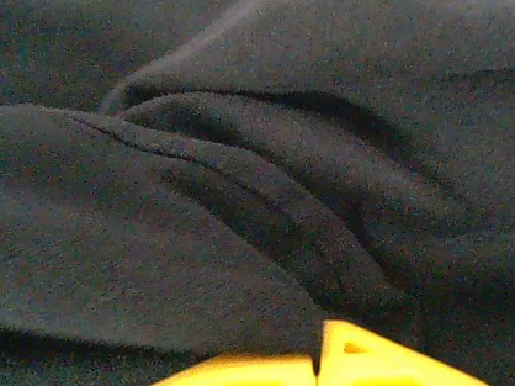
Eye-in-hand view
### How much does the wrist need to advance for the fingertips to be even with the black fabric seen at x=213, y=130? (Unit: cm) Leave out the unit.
3.8

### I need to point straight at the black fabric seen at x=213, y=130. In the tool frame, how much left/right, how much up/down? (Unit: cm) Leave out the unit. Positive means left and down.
(2.3, -3.0)

